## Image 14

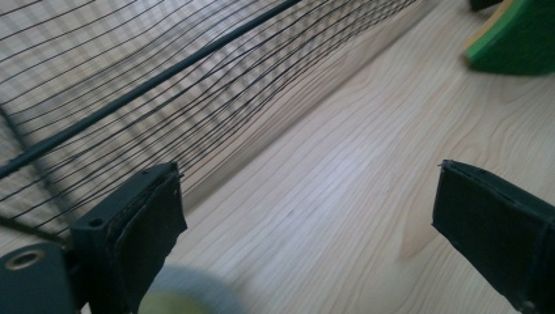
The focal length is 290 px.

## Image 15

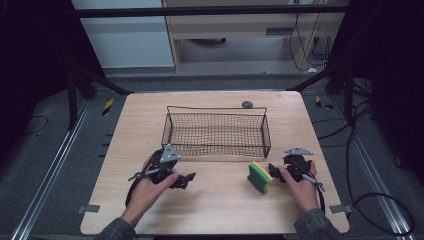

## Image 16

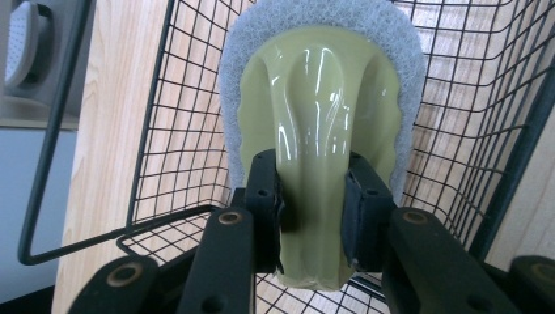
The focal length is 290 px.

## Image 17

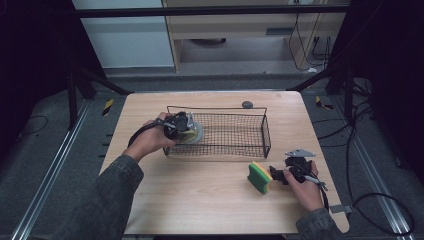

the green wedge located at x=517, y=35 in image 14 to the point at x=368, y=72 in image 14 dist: 100 mm
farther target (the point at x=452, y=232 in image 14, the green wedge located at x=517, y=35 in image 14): The green wedge located at x=517, y=35 in image 14
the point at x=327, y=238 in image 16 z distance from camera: 88 mm
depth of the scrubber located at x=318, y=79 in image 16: 83 mm
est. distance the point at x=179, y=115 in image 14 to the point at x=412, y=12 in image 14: 240 mm
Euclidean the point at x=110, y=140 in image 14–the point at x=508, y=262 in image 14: 224 mm
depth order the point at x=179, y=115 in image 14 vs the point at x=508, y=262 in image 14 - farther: The point at x=179, y=115 in image 14
